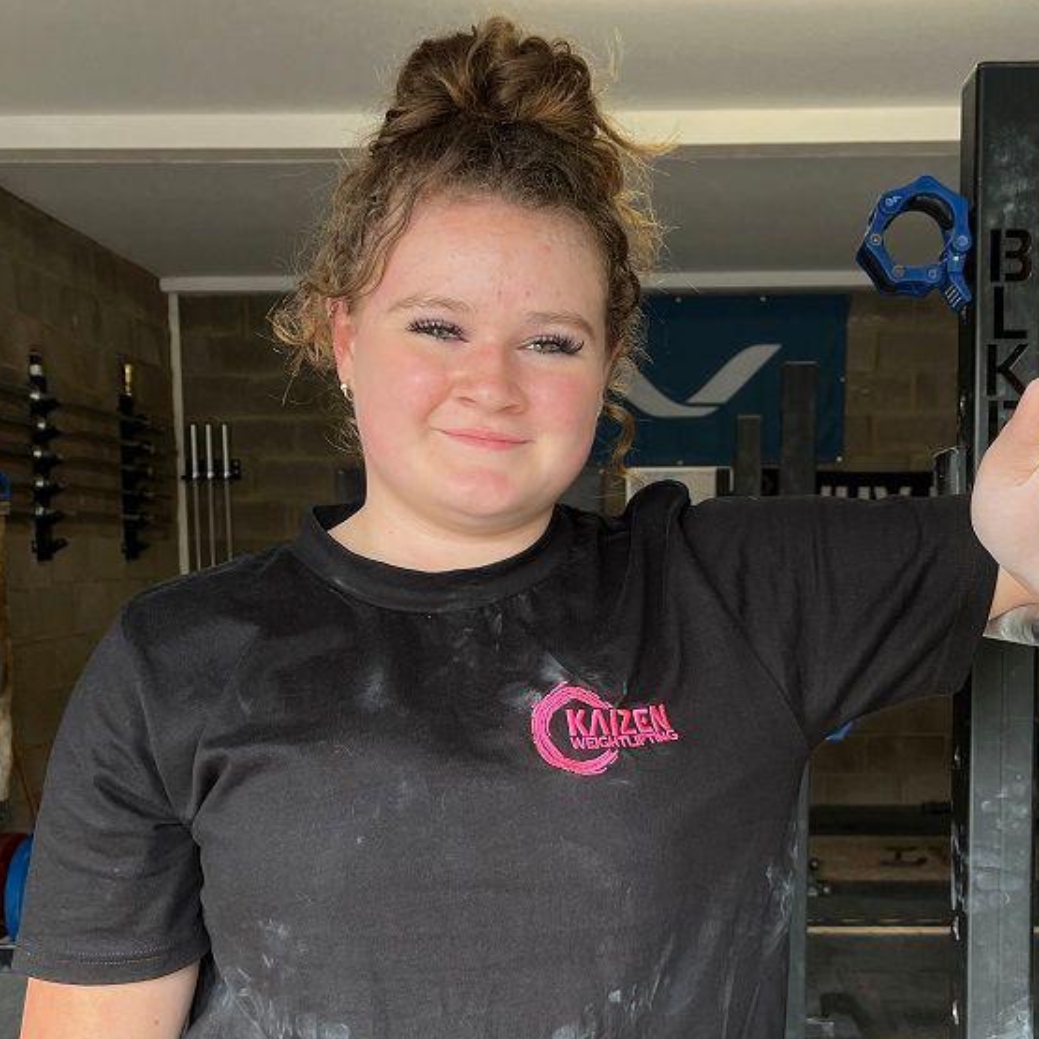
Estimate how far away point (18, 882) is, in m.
3.31
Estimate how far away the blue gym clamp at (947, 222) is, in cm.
123.5
